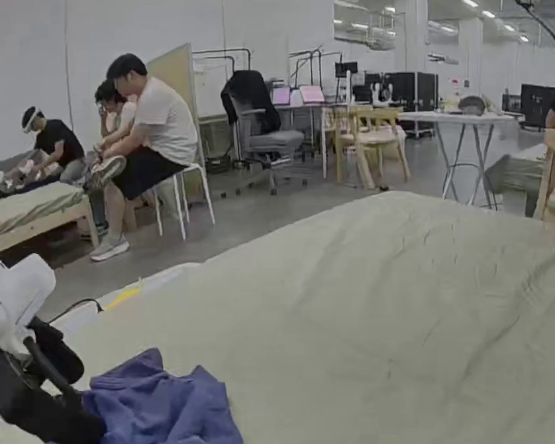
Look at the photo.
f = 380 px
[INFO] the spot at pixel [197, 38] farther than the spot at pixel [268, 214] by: 2.02 meters
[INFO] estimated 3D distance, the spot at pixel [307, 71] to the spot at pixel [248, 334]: 5.48 meters
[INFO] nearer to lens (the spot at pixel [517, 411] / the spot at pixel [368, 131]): the spot at pixel [517, 411]
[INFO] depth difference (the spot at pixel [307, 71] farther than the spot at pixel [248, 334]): 4.91 meters
